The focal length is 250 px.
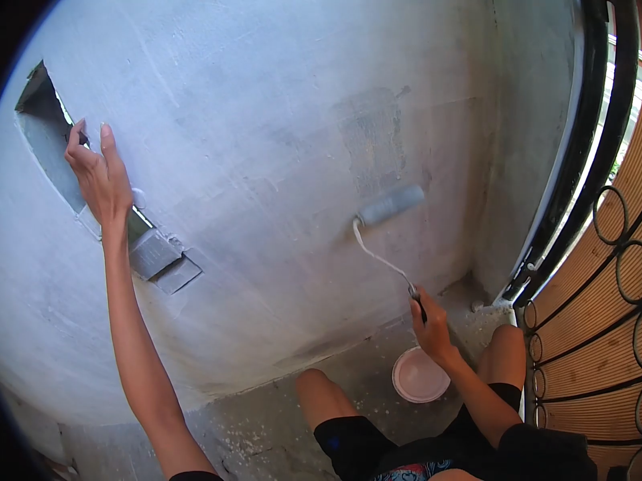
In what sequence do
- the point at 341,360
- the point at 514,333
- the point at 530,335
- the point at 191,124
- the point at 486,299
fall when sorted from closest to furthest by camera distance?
1. the point at 191,124
2. the point at 514,333
3. the point at 530,335
4. the point at 486,299
5. the point at 341,360

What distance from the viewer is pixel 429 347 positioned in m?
0.40

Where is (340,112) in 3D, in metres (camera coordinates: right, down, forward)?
(0.021, -0.162, 0.285)

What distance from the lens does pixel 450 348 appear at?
39.0 centimetres

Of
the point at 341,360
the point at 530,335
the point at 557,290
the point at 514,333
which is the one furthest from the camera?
the point at 341,360

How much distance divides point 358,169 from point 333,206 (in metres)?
0.07

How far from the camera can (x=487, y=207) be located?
0.51 m

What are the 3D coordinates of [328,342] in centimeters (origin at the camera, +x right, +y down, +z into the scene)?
(1.9, 33.3, 75.9)

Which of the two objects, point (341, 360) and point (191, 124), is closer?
point (191, 124)

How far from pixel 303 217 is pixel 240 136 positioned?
0.16m

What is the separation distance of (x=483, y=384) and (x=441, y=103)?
1.673 feet

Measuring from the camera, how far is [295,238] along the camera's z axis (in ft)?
1.33

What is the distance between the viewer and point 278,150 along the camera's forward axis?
29.8 centimetres

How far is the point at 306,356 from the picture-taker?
30.41 inches

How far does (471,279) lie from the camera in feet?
2.55

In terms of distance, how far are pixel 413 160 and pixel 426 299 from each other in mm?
252

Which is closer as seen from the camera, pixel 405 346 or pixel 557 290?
pixel 557 290

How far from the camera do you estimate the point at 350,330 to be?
0.74 metres

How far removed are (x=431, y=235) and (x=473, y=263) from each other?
0.32m

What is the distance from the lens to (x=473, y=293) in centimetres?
74.9

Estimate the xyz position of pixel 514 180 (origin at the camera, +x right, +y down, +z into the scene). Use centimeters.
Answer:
(38.7, -12.6, 37.8)

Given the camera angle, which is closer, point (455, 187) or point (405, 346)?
point (455, 187)

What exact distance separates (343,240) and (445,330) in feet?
0.85
